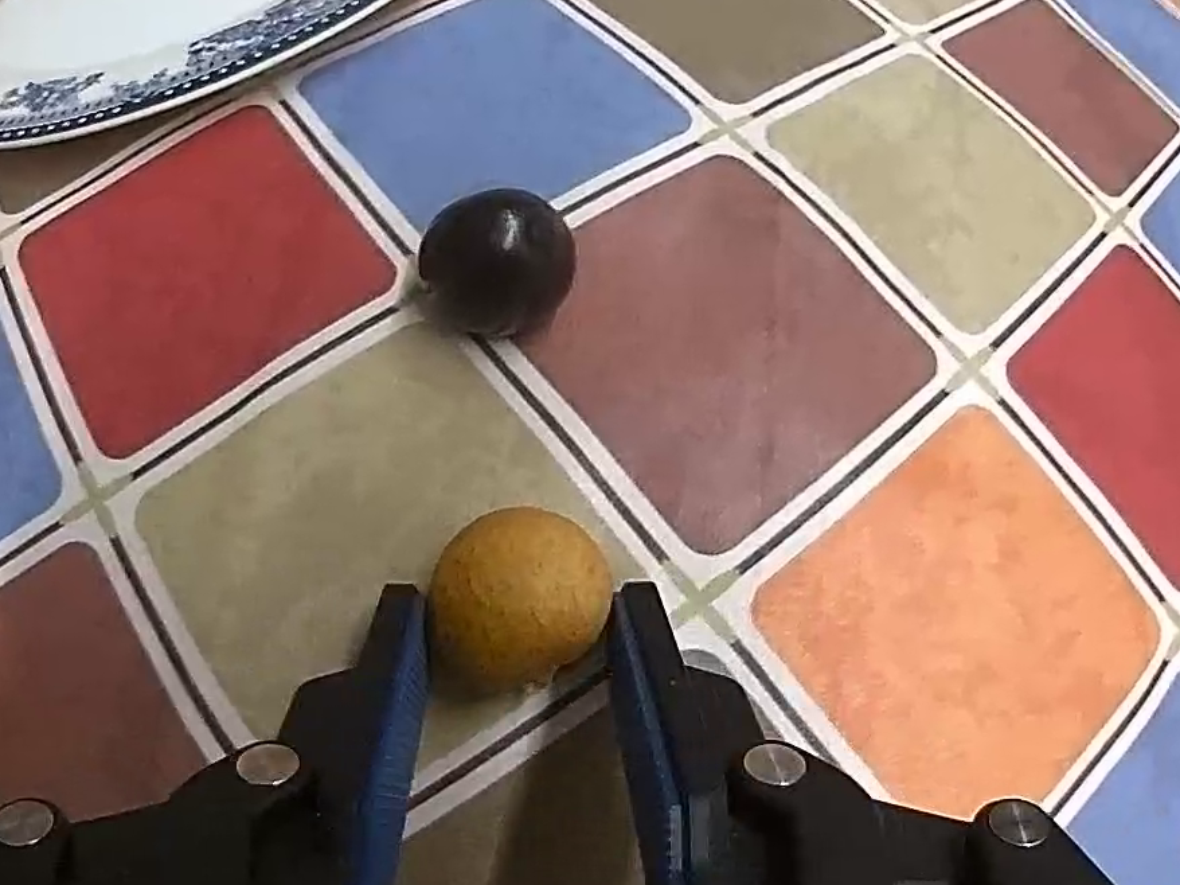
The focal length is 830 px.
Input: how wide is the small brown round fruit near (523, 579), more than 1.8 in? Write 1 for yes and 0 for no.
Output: 0
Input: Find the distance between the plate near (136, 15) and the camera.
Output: 7.7 in
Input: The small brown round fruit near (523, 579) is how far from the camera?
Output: 4.3 in
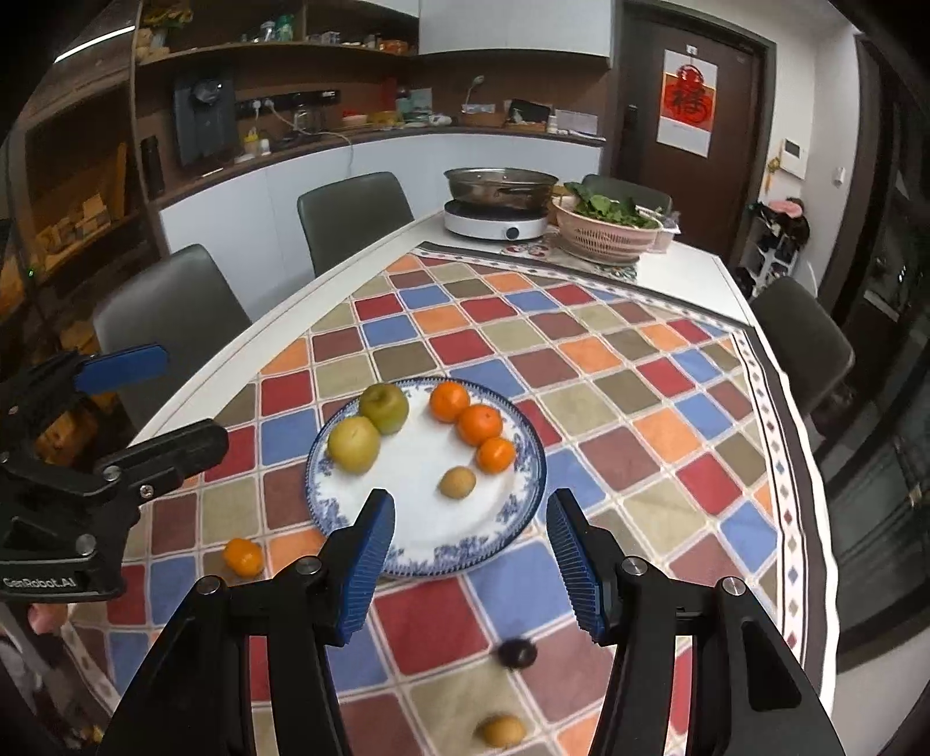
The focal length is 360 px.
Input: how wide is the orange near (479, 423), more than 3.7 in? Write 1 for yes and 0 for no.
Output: 0
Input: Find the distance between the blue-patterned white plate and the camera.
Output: 10.7 in
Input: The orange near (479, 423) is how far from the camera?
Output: 12.7 in
